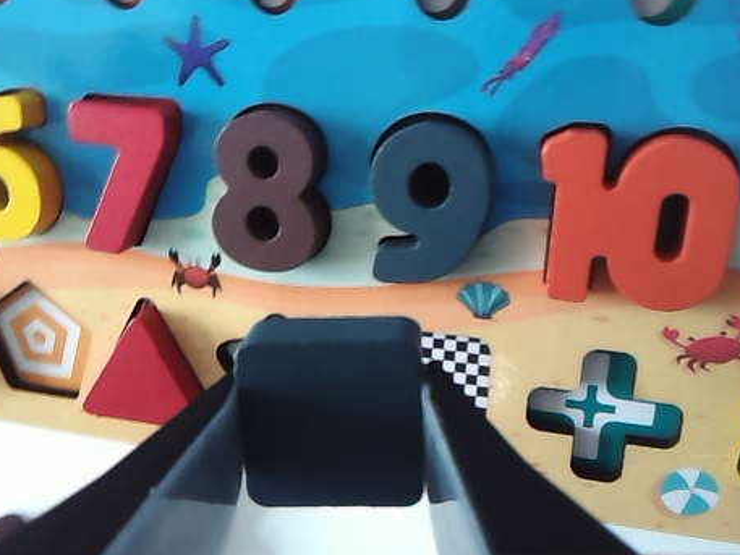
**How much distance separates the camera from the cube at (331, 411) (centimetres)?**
11.6 centimetres.

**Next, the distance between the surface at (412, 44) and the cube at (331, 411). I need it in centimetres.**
10.7 centimetres.

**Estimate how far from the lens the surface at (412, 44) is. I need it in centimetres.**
18.5 centimetres.

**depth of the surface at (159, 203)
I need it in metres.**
0.217 metres.

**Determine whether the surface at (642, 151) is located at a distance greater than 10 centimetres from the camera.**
Yes.

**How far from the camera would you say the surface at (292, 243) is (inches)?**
7.9 inches.

